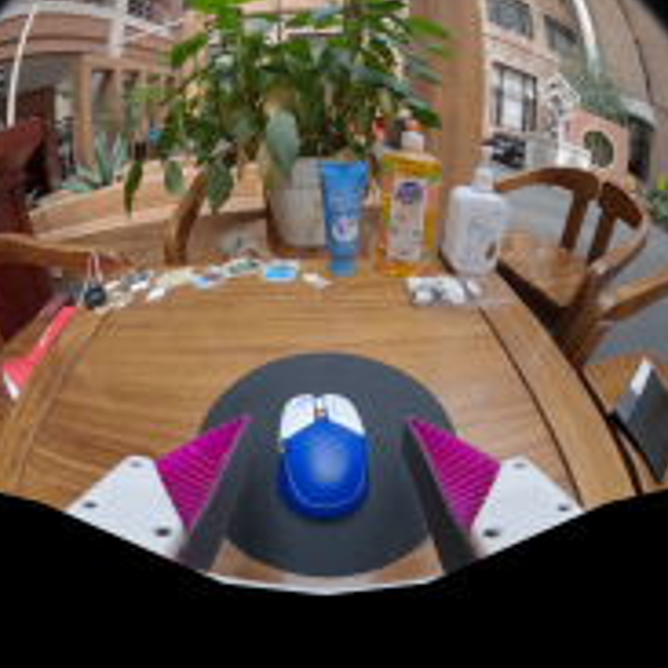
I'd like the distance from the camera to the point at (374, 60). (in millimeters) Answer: 635 millimeters
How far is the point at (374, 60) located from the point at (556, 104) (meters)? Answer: 5.706 meters
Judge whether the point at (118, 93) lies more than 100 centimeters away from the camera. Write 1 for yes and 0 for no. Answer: 1
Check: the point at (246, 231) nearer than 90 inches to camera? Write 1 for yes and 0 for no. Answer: 1
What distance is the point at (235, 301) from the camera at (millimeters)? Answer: 404 millimeters
